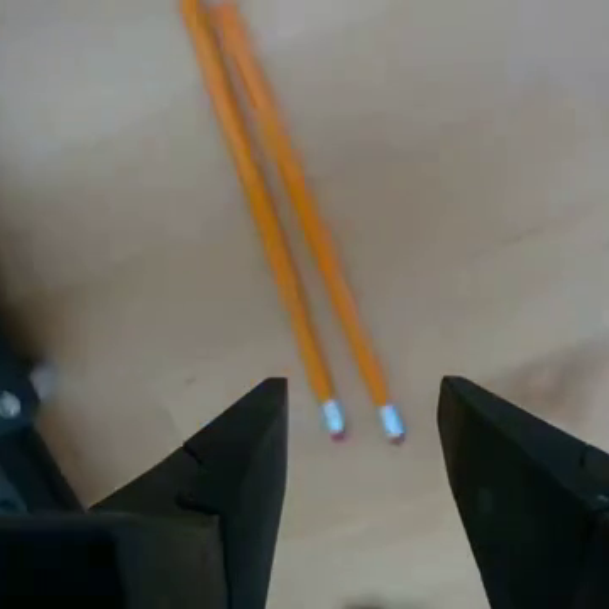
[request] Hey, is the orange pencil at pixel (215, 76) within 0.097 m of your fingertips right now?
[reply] Nope
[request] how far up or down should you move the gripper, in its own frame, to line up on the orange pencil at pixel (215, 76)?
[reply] 0.067 m up
